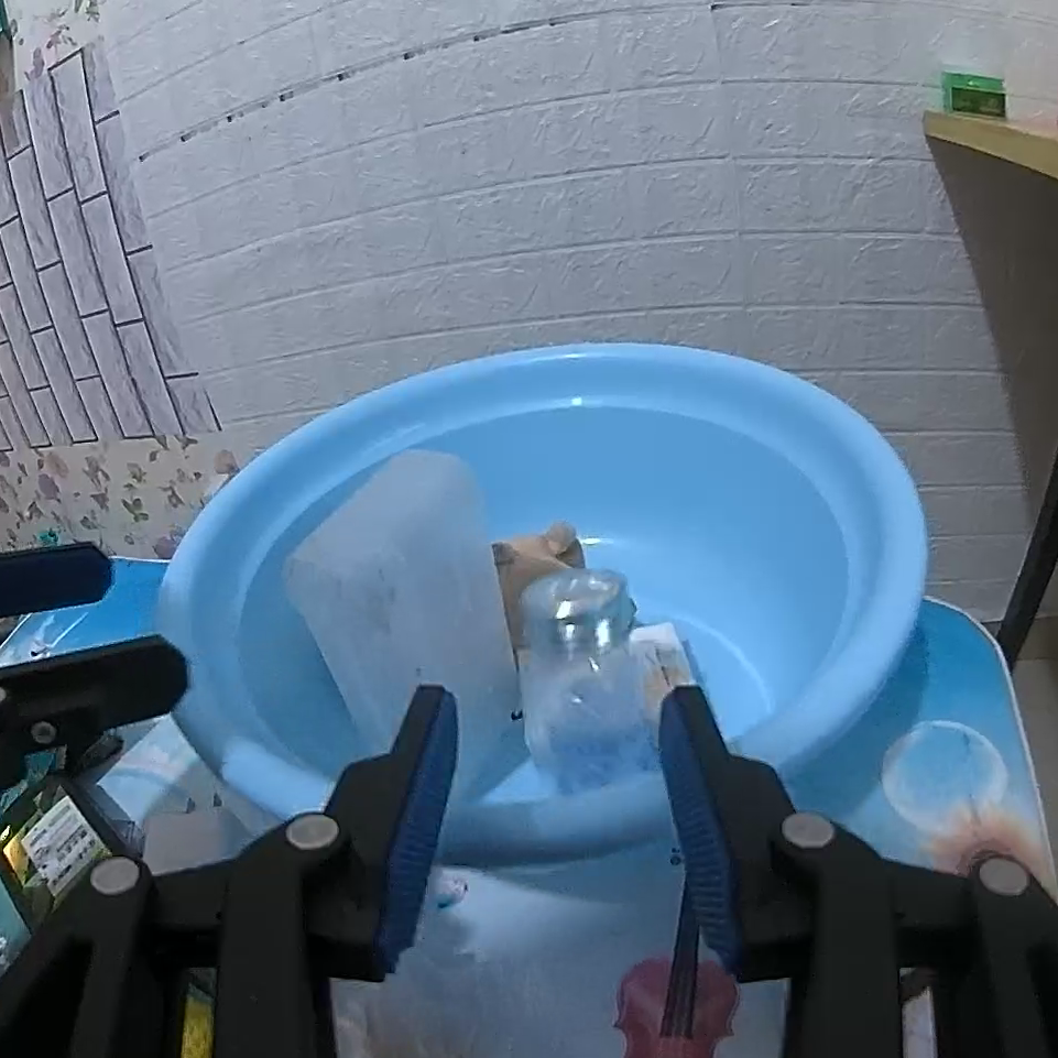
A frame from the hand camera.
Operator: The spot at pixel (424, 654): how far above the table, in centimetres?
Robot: Its height is 7.7 centimeters.
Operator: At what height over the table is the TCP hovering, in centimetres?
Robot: The tips are 10.5 centimeters up.
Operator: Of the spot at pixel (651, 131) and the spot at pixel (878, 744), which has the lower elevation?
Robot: It's the spot at pixel (878, 744).
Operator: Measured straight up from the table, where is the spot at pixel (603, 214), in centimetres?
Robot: Its height is 9.7 centimeters.
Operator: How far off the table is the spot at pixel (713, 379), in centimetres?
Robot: It's 8.8 centimeters up.
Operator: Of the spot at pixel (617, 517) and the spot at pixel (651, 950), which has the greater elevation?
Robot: The spot at pixel (617, 517) is higher.
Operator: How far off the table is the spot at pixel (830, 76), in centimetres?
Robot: Its height is 23.0 centimeters.
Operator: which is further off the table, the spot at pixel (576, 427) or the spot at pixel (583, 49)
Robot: The spot at pixel (583, 49) is higher.
